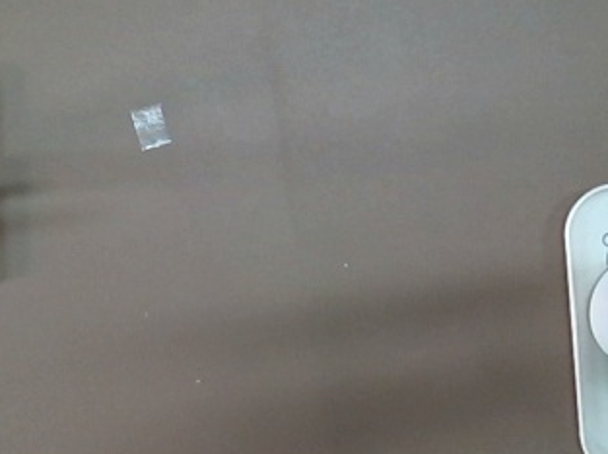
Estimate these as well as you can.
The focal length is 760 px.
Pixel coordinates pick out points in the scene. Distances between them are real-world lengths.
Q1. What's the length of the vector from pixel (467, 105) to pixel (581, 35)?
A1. Roughly 9.1 centimeters

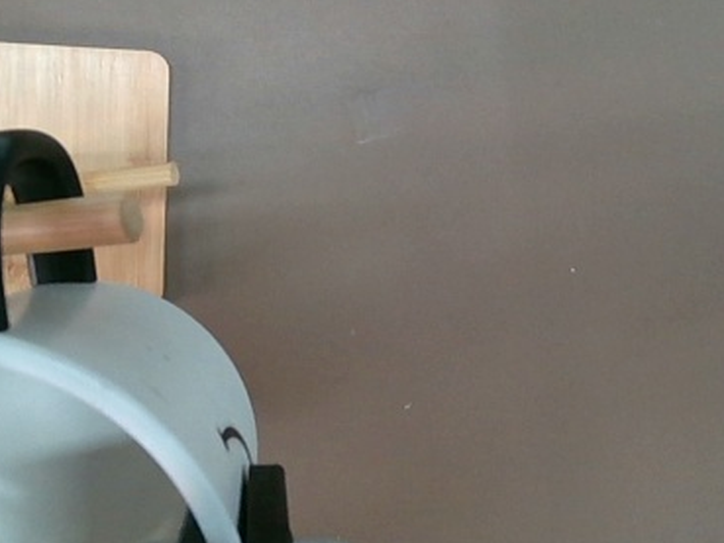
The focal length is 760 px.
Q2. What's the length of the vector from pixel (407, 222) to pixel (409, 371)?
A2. Roughly 10.0 centimeters

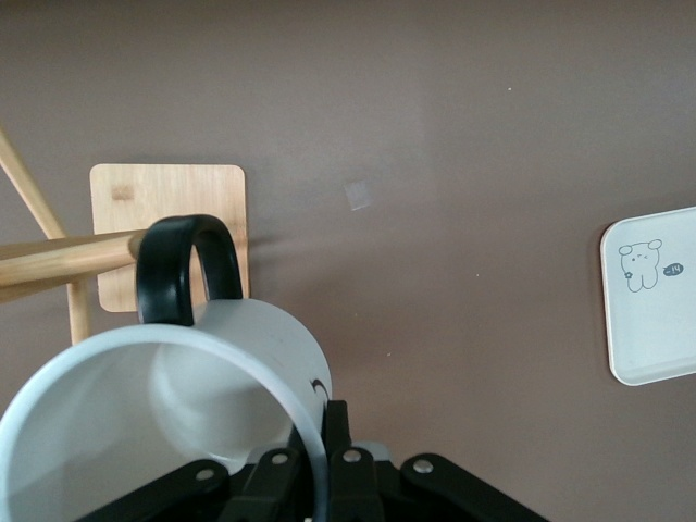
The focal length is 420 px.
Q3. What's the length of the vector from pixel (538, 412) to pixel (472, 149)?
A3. Roughly 34.5 centimeters

